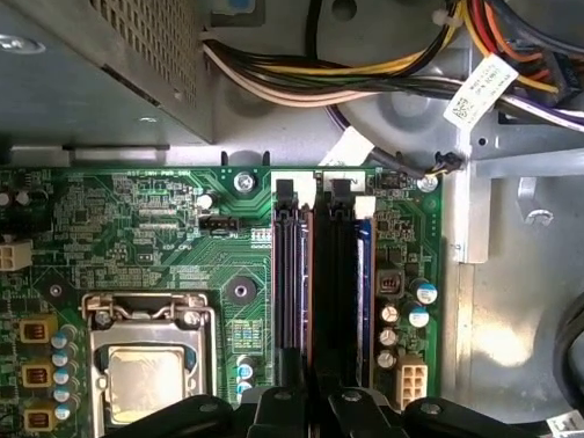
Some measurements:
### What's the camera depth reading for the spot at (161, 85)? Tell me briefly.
The spot at (161, 85) lies at roughly 9.9cm from the camera.

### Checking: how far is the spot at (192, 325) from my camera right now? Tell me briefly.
From the viewpoint of this photo, the spot at (192, 325) is 18.1cm away.

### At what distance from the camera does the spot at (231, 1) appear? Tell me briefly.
Looking through the camera, the spot at (231, 1) is about 18.3cm away.

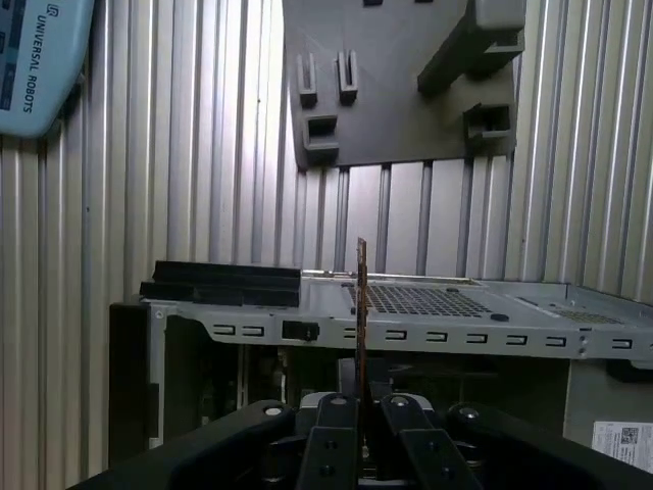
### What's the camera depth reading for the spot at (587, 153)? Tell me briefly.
The spot at (587, 153) lies at roughly 38.2cm from the camera.

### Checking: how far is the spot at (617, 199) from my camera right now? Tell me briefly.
From the viewpoint of this photo, the spot at (617, 199) is 38.5cm away.

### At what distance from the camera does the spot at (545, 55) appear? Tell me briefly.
Looking through the camera, the spot at (545, 55) is about 37.4cm away.

